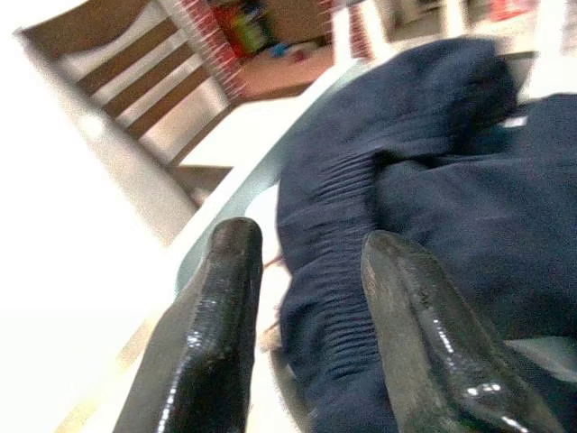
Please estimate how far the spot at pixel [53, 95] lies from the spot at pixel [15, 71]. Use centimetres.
Approximately 8.5 cm.
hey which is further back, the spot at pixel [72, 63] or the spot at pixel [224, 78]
The spot at pixel [224, 78].
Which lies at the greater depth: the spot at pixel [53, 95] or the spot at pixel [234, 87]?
The spot at pixel [234, 87].
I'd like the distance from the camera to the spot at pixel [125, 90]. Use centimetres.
Approximately 100.8 cm.
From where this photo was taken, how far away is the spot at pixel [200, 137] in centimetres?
Approximately 102.6 cm.
